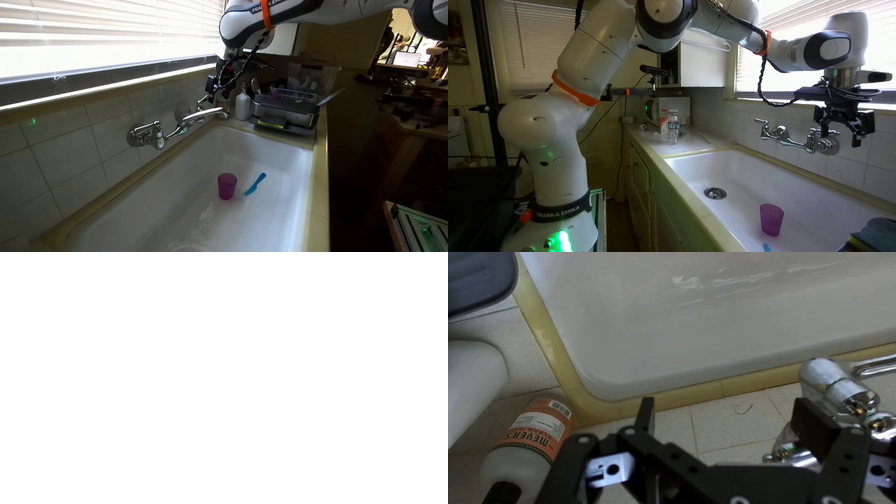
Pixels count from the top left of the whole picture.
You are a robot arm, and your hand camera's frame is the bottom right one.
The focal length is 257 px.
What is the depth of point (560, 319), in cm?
33.1
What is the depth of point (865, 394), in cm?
16.8
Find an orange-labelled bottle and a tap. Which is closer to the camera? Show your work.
Orange-labelled bottle: pixel (536, 430), depth: about 28.3 cm
Tap: pixel (836, 384), depth: about 18.4 cm
Depths: 18.4 < 28.3
Answer: tap
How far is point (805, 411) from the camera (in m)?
0.144
